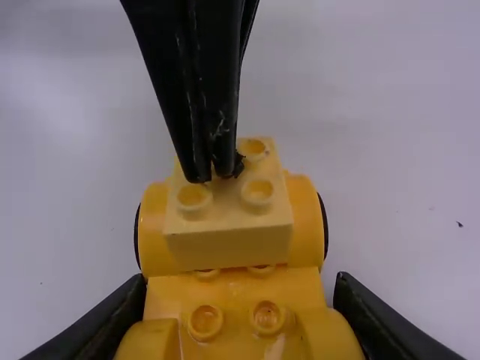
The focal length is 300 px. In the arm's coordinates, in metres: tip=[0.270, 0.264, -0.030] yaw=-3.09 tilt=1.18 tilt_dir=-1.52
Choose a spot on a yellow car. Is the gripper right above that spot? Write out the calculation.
Yellow car: pixel (232, 288)
Spot straight below the gripper: (243, 291)
Gap right in the image ≈ -0.002 m
Gap up in the image ≈ -0.003 m
Image right, in the arm's axes = (cos(yaw), sin(yaw)) = (cos(-3.09), sin(-3.09)) = (-0.999, -0.052)
Image up, in the arm's axes = (-sin(yaw), cos(yaw)) = (0.052, -0.999)
Move = gap right * image right + gap up * image up = -0.002 * (-0.999, -0.052) + (-0.003) * (0.052, -0.999) = (0.002, 0.003) m
New position = tip + move = (0.270, 0.264) + (0.002, 0.003) = (0.272, 0.267) m
Length of the move = sqrt(0.002^2 + 0.003^2) = 0.004 m
Lined up (within 0.02 m)? 0.004 < 0.02, so yes
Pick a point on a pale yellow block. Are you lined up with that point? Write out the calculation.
Pale yellow block: pixel (229, 225)
Spot straight below the gripper: (243, 291)
Gap right in the image ≈ -0.003 m
Gap up in the image ≈ 0.005 m
Image right, in the arm's axes = (cos(yaw), sin(yaw)) = (cos(-3.09), sin(-3.09)) = (-0.999, -0.052)
Image up, in the arm's axes = (-sin(yaw), cos(yaw)) = (0.052, -0.999)
Move = gap right * image right + gap up * image up = -0.003 * (-0.999, -0.052) + 0.005 * (0.052, -0.999) = (0.003, -0.005) m
New position = tip + move = (0.270, 0.264) + (0.003, -0.005) = (0.273, 0.259) m
Length of the move = sqrt(0.003^2 + (-0.005)^2) = 0.006 m
Lined up (within 0.02 m)? 0.006 < 0.02, so yes
